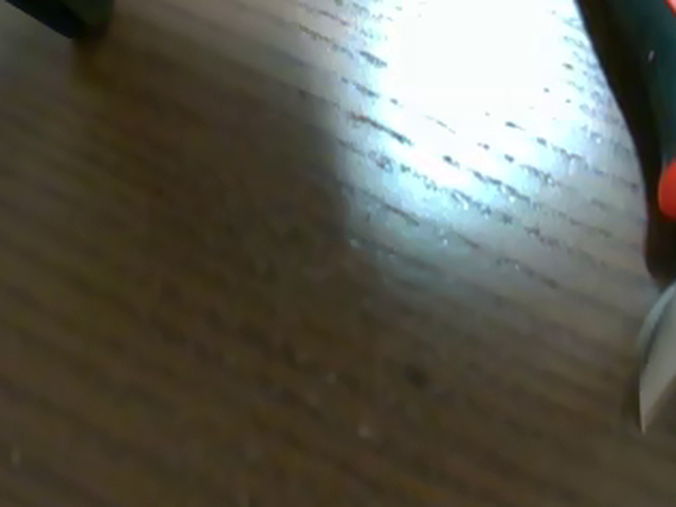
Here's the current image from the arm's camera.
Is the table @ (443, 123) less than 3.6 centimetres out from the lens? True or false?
False.
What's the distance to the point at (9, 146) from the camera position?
Approximately 8.9 centimetres.
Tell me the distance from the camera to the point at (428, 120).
Approximately 9.0 centimetres.
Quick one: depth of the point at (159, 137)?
Approximately 8.9 centimetres.
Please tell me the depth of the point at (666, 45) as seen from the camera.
Approximately 8.1 centimetres.
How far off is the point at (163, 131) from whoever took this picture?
Approximately 9.0 centimetres.
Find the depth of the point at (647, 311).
Approximately 7.8 centimetres.
